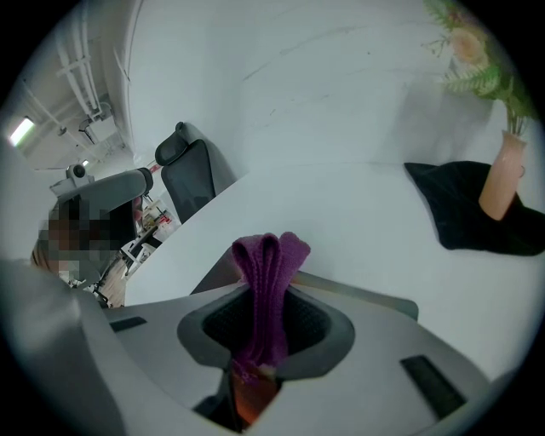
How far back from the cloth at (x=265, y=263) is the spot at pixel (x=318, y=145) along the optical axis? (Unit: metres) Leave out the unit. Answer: 0.217
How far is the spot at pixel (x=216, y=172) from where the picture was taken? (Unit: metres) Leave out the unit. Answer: 0.669
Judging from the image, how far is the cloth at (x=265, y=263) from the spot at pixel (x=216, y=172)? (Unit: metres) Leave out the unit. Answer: 0.714
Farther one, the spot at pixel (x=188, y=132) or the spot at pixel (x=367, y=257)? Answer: spot at pixel (x=188, y=132)
